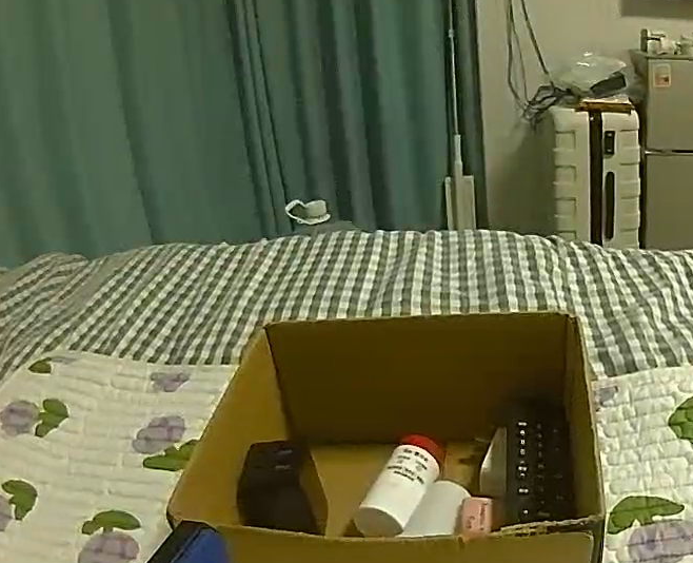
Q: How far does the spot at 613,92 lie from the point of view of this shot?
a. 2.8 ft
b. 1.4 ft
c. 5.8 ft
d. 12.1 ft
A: c.
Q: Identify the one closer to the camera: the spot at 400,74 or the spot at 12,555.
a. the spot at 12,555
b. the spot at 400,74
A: a.
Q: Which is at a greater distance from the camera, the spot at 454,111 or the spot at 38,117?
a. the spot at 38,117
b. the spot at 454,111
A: b.
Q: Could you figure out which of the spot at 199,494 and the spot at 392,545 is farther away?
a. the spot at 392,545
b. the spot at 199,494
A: b.
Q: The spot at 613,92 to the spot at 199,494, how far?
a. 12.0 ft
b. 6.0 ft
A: b.
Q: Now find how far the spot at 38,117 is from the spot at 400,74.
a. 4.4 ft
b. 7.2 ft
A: a.
